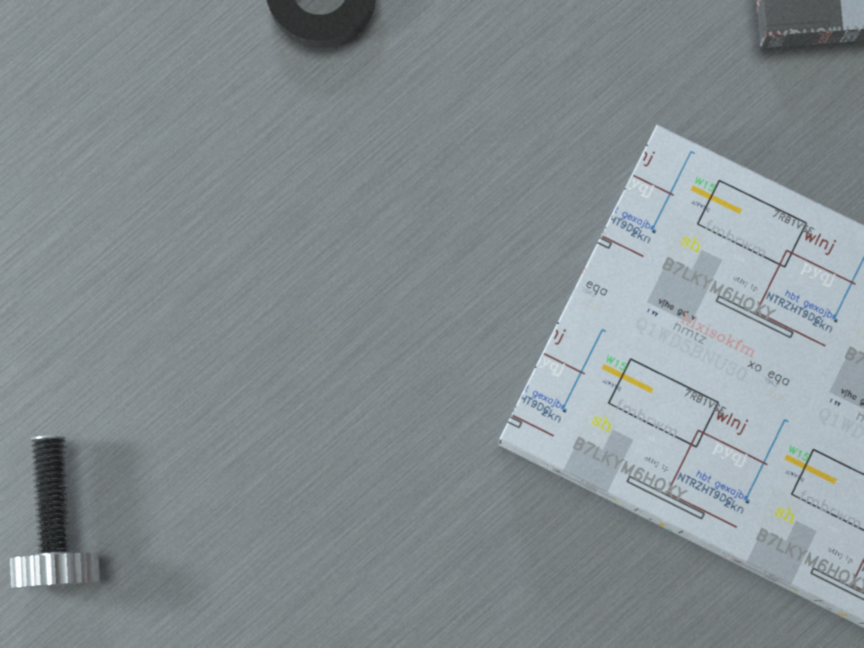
### What's the straight distance from the bolt at [51, 524] over to point [557, 229]?
a) 1.35 m b) 0.32 m c) 0.66 m d) 2.74 m
b

### Could you tell me how far apart point [630, 545] and point [226, 529] really are?
a) 0.10 m b) 0.22 m c) 0.48 m d) 1.02 m
b

### Tell me how far it is between point [850, 107] and point [839, 300].
a) 0.06 m b) 0.13 m
b

### Point [764, 512] — depth?
a) 0.68 m b) 0.18 m c) 0.35 m d) 1.31 m
d

### How far off is the bolt at [51, 524] from whoever took this picture?
a) 2.92 m b) 6.39 m c) 1.33 m
c

### How far from point [764, 512] is point [841, 382]?
a) 0.06 m b) 0.08 m c) 0.12 m
b

### distance camera point [839, 300]
a) 0.93 m b) 1.32 m
b

### Taking 3 m as the threshold, is point [850, 107] beyond it from the camera?
a) Yes b) No
b

